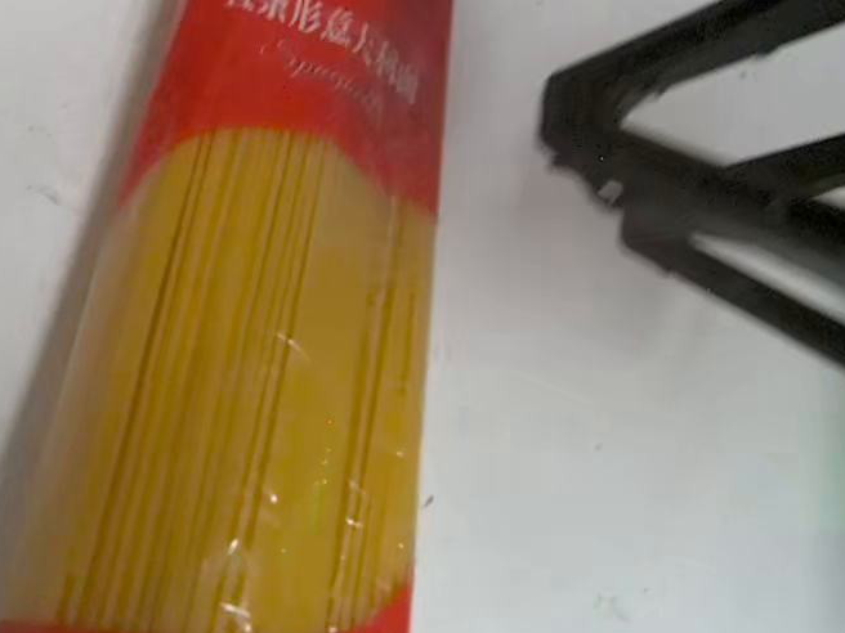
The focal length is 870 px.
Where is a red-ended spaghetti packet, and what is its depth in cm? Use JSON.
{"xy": [211, 587], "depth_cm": 16.4}
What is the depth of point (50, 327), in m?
0.20
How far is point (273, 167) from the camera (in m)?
0.21
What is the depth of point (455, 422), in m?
0.24
